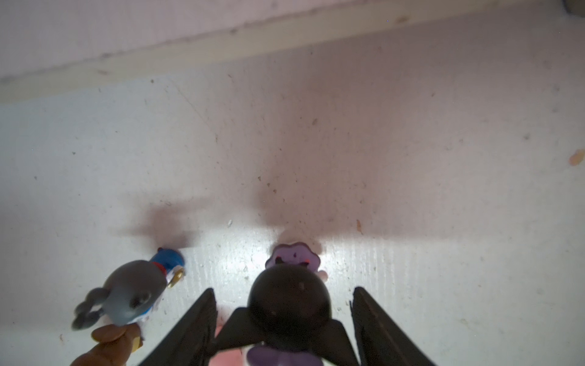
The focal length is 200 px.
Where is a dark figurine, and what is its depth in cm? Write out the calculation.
Pixel: (135, 285)
Endpoints: (111, 273), (146, 315)
Apparent size = √((146 − 111)² + (315 − 273)²) = 55 px
Physical size ≈ 2.7 cm
Distance from the camera = focal length × physical size ÷ apparent size = 200 × 2.7 ÷ 55 = 9.8 cm
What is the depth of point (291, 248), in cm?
12.3
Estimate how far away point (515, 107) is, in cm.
10.2
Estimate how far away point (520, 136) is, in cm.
10.4
